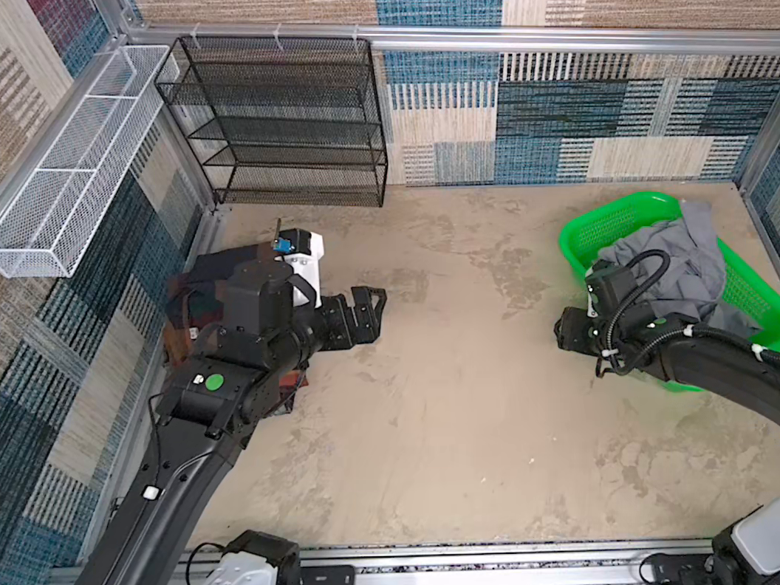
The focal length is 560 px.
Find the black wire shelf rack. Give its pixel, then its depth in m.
(317, 137), 1.168 m
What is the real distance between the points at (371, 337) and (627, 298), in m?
0.333
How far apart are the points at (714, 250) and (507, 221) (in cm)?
40.5
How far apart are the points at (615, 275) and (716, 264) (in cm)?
34.1
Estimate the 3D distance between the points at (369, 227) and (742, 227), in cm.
78.0
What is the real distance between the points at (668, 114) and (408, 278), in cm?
62.8
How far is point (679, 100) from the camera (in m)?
1.121
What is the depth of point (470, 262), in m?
1.109
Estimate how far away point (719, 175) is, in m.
1.275
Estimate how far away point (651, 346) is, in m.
0.652
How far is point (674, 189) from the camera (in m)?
1.249
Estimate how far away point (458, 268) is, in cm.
111.2
